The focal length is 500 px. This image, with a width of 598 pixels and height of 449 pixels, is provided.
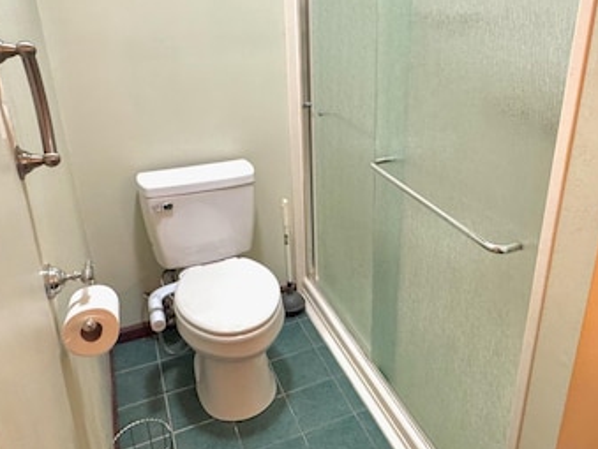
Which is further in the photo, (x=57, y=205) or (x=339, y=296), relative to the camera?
(x=339, y=296)

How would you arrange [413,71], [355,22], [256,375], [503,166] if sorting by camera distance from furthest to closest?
[256,375] > [355,22] > [413,71] > [503,166]

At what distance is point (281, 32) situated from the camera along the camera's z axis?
1872 mm

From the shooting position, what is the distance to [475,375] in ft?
4.07

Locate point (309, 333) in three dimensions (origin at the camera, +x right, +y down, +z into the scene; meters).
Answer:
(0.06, 0.46, 2.21)

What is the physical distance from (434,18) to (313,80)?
2.80 feet

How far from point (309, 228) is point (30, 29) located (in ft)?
4.14

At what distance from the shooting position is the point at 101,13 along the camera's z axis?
170 cm

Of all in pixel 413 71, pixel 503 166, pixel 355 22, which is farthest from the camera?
pixel 355 22

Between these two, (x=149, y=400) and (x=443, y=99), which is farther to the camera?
(x=149, y=400)

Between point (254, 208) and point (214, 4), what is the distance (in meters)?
0.81

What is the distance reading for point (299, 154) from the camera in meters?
2.09

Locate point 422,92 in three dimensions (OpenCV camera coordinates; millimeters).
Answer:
(323, -345, 1224)

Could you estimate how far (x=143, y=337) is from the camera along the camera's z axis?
2264mm

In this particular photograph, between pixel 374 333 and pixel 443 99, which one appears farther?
pixel 374 333

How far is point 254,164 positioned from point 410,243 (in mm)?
866

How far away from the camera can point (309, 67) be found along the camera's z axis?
6.33ft

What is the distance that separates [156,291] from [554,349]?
1511mm

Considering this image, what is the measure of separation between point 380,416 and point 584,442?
0.87 metres

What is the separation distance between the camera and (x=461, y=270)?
1.20m

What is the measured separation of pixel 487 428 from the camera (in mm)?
1232

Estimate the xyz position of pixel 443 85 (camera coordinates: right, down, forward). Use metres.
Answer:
(0.35, -0.34, 1.13)

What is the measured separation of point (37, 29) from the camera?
1.55 m
